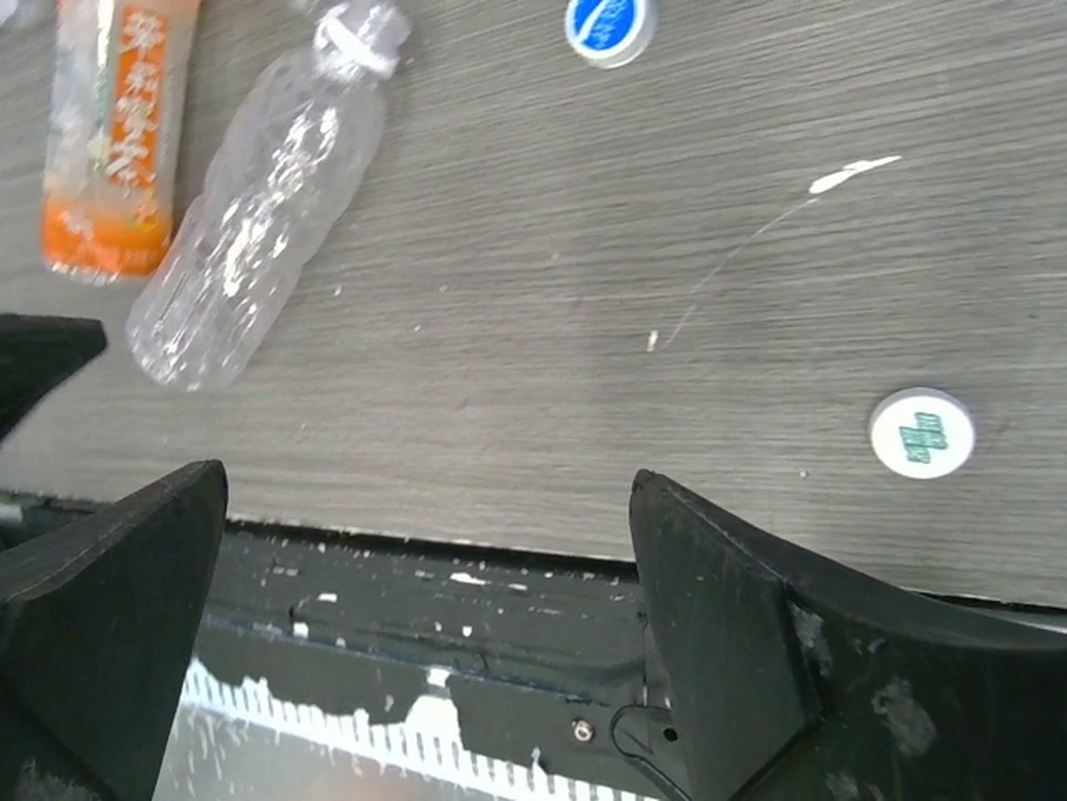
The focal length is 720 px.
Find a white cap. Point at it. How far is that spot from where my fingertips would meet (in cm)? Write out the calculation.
Where the fingertips would meet: pixel (422, 484), depth ~ 14.9 cm
White cap: pixel (921, 424), depth ~ 24.0 cm
Ahead = object depth - fingertip depth = 24.0 - 14.9 = 9.1 cm
Right of the fingertips ~ 16.6 cm
Down from the fingertips ~ -0.9 cm
Distance = sqrt(ahead**2 + right**2 + down**2) = sqrt(9.1**2 + 16.6**2 + (-0.9)**2) = 19.0 cm
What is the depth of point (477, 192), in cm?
31.7
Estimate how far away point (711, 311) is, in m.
0.278
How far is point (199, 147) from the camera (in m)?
0.393
